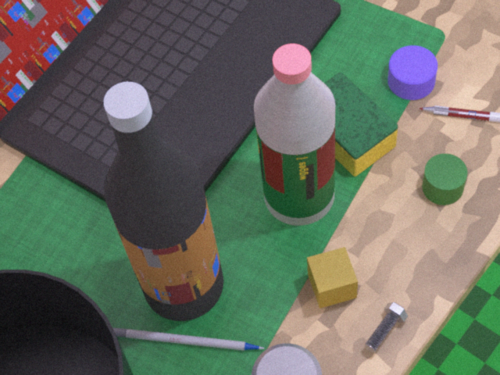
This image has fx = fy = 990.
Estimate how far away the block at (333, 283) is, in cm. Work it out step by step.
Real span: about 4.7 cm
Opposite edges: (325, 253), (339, 301)
Apparent span = sqrt((339 - 325)^2 + (301 - 253)^2) = 50 px
Depth = focal length * real span / apparent span = 990 * 4.7 / 50 = 93.1 cm
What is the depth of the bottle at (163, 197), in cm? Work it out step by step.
Real span: about 7.3 cm
Opposite edges: (112, 218), (201, 183)
Apparent span = sqrt((201 - 112)^2 + (218 - 183)^2) = 96 px
Depth = focal length * real span / apparent span = 990 * 7.3 / 96 = 75.3 cm
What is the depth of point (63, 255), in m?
0.950
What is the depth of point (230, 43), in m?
1.046
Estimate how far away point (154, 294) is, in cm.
86.4
